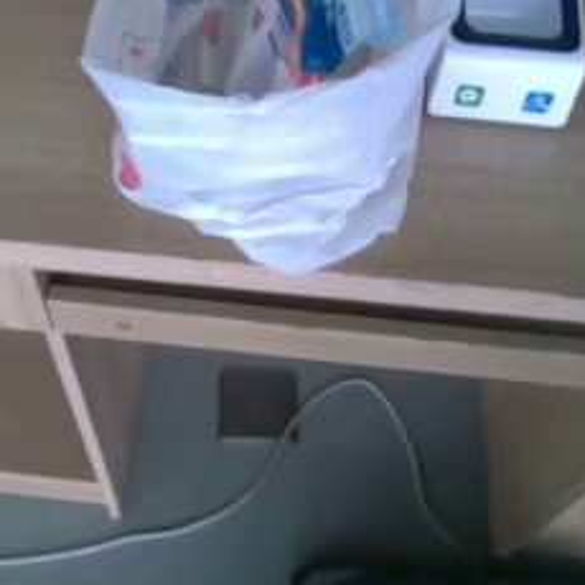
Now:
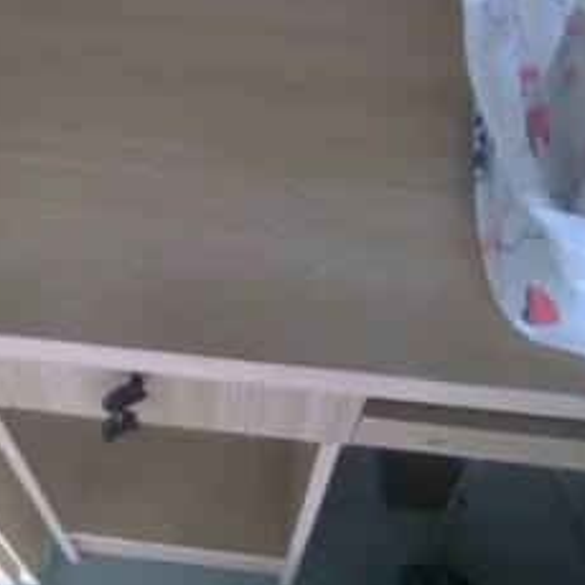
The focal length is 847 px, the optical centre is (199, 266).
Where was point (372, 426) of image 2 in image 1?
[61, 309]
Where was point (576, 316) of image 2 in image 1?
[155, 175]
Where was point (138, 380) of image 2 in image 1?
out of view
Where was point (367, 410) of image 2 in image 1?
[50, 291]
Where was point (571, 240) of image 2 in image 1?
[114, 96]
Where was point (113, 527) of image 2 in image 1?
out of view
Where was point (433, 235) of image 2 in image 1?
[90, 123]
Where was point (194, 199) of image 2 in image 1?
out of view
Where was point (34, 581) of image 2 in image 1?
out of view
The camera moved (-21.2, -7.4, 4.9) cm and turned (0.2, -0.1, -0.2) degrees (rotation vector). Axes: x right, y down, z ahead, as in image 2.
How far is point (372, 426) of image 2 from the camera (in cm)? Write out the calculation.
Match in image 1: (61, 309)
Lens distortion: small
Corrected for the turn = (61, 309) rotated by (-0.2, 0.1, 0.2) degrees = (62, 311)
Parallax in x = 62 − 372 = -310 px
Pixels from centre = 62 − 199 = -137 px
Depth = (focal length × move right − pixels from centre × move ahead) ÷ parallax = (847 × (-21.2) − (-137) × 4.9) ÷ (-310) = (-17956.4 − (-671.3)) ÷ (-310) = -17285.1 ÷ (-310) = 55.8 cm
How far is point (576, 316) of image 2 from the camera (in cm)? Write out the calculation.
Match in image 1: (155, 175)
Lens distortion: small
Corrected for the turn = (155, 175) rotated by (-0.2, 0.1, 0.2) degrees = (157, 178)
Parallax in x = 157 − 576 = -419 px
Pixels from centre = 157 − 199 = -42 px
Depth = (focal length × move right − pixels from centre × move ahead) ÷ parallax = (847 × (-21.2) − (-42) × 4.9) ÷ (-419) = (-17956.4 − (-205.8)) ÷ (-419) = -17750.6 ÷ (-419) = 42.4 cm
